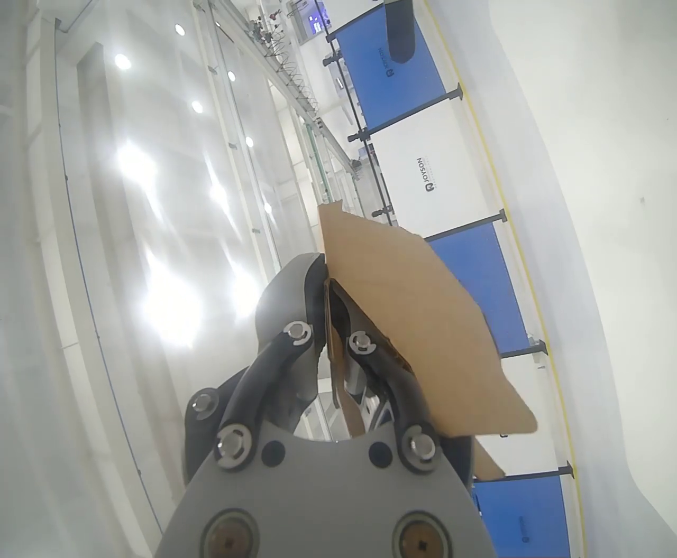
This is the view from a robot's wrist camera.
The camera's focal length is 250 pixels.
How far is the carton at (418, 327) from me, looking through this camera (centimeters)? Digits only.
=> 9.3
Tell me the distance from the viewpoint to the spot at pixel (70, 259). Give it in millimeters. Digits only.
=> 3206
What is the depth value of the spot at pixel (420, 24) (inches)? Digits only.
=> 107.8
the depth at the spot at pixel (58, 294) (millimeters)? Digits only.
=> 3047
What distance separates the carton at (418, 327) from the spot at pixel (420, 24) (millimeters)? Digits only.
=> 4118
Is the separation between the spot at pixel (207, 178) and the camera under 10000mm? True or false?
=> True
